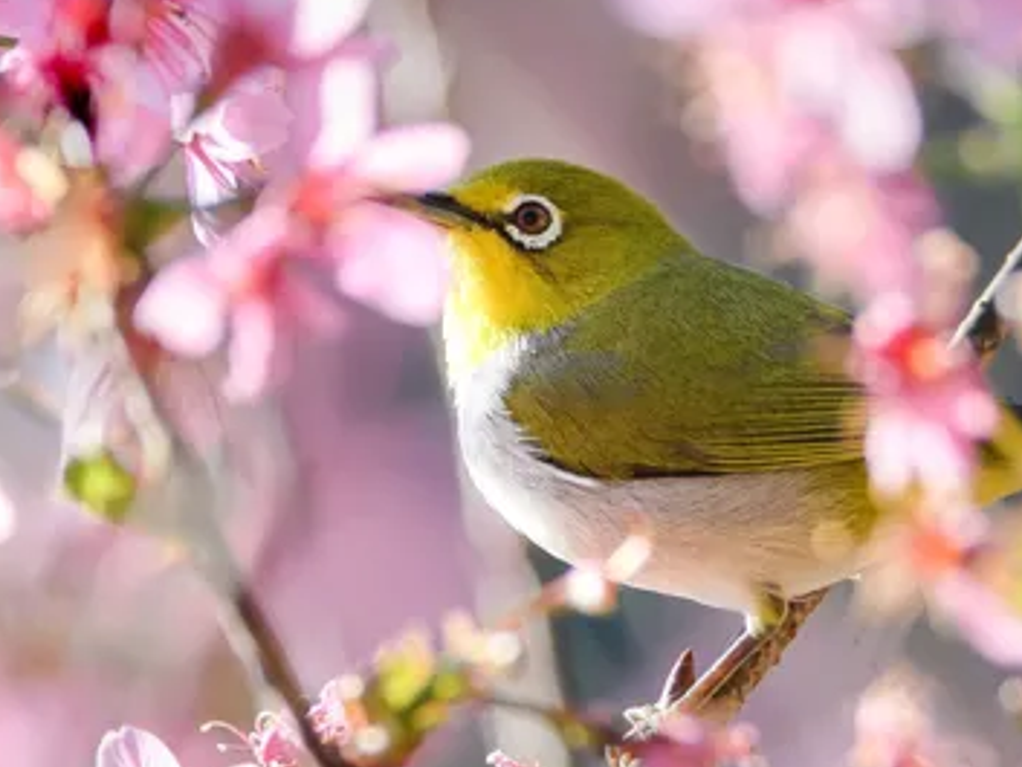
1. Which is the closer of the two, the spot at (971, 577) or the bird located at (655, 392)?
the spot at (971, 577)
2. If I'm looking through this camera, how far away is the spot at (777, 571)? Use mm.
384 millimetres
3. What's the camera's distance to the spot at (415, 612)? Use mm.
459 millimetres
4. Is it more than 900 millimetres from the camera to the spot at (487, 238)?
no
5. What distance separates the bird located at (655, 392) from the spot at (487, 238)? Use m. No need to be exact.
0.03 metres
